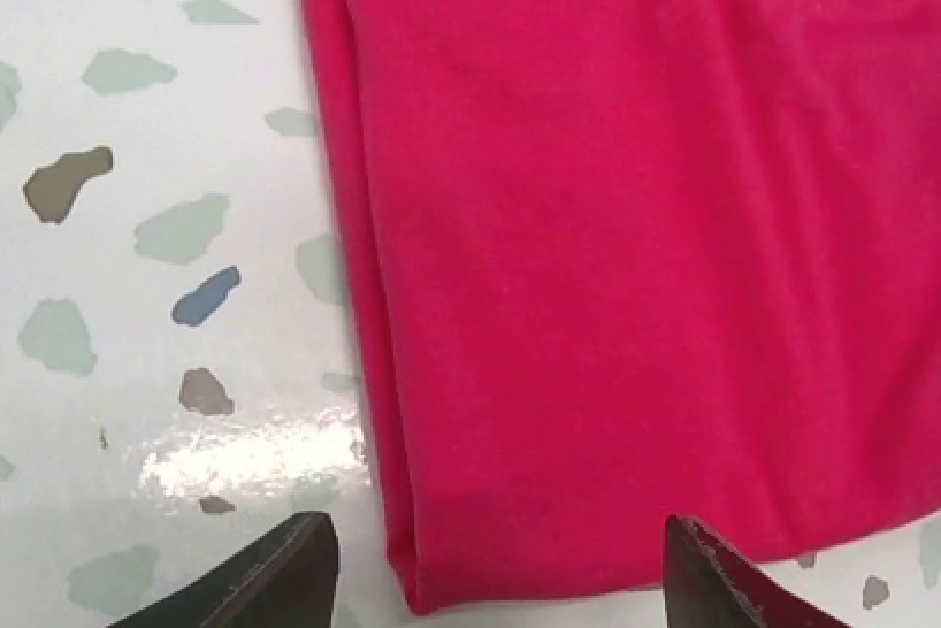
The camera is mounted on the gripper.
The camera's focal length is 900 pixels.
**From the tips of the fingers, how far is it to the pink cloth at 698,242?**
105 millimetres

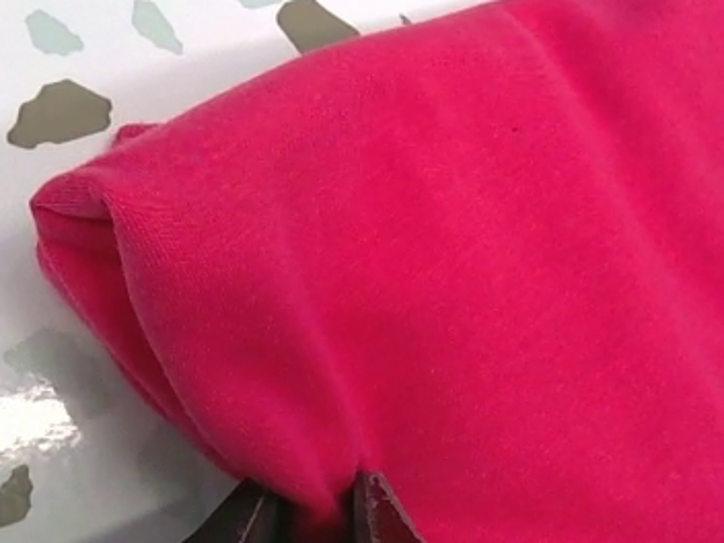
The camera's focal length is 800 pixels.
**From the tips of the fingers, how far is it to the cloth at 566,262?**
72 millimetres

